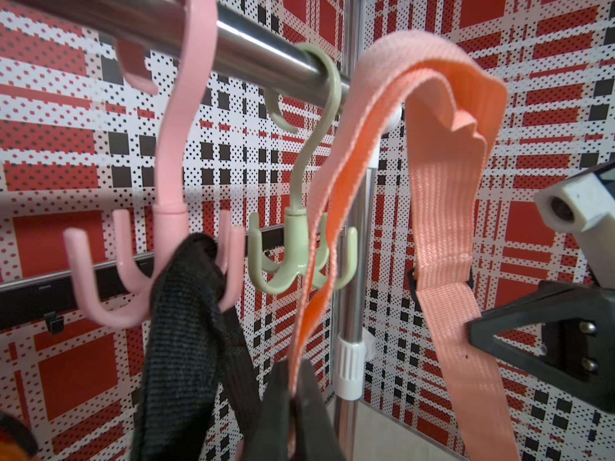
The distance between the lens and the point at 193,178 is 0.348m.
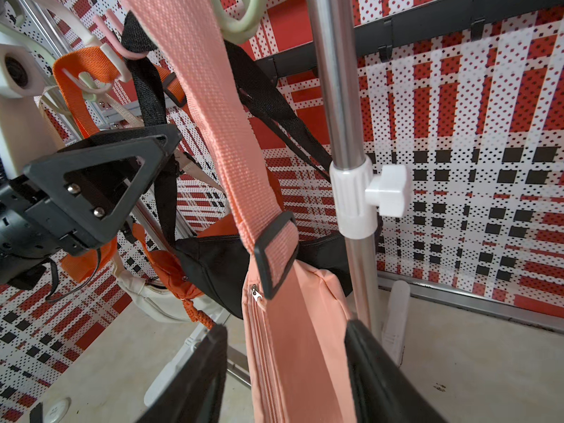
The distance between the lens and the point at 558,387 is 0.334m.
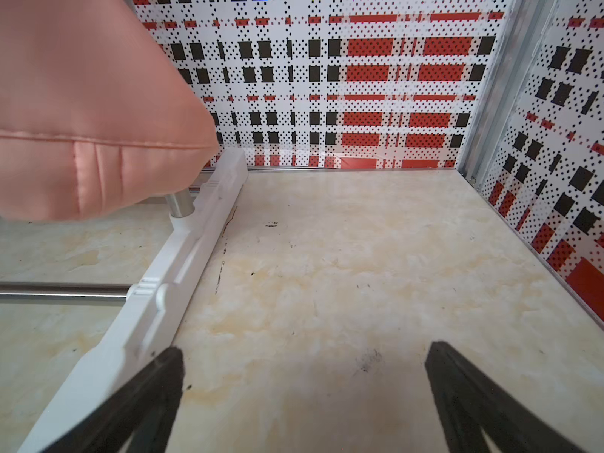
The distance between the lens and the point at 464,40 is 0.373m.
